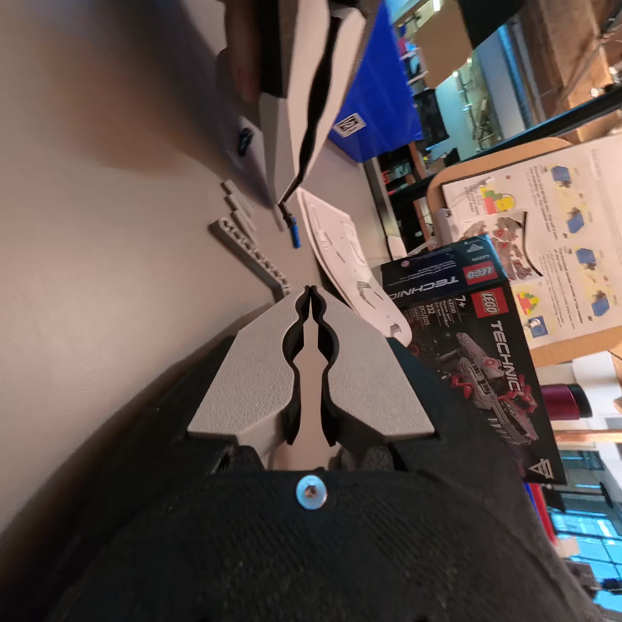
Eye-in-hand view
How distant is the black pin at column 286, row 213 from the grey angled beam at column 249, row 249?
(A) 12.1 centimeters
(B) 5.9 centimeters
B
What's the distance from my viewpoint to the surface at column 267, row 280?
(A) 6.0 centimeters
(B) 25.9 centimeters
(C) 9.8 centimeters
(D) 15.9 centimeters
D
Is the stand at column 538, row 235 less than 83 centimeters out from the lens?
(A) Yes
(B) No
A
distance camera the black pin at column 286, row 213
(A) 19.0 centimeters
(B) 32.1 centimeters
A
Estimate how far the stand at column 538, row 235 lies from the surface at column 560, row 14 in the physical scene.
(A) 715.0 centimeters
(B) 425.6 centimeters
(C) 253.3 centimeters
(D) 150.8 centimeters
A
